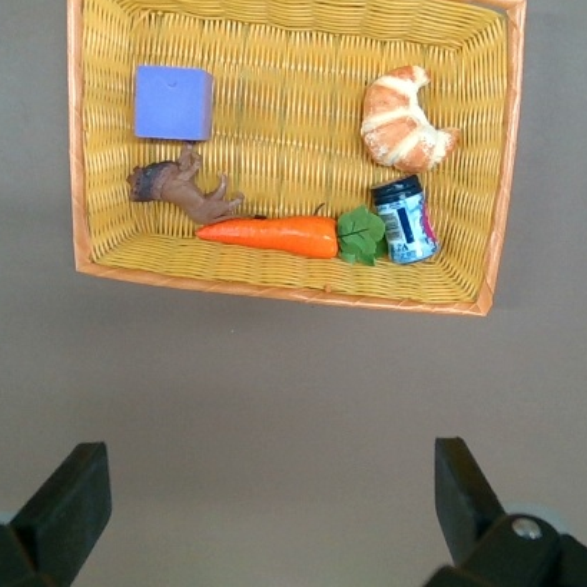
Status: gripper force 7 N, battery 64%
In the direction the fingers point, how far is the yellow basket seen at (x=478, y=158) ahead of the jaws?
Roughly 37.0 cm
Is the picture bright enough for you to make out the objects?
Yes, it's evenly lit.
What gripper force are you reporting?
7 N
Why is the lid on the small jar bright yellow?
The lid on the jar isn't yellow; it's black.
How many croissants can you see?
I can see one croissant.
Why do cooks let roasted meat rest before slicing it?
Resting helps the meat hold on to its juices when it's cut.
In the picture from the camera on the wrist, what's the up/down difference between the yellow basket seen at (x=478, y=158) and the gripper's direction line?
Up: 10.0 cm
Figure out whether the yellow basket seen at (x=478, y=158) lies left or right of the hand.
Right
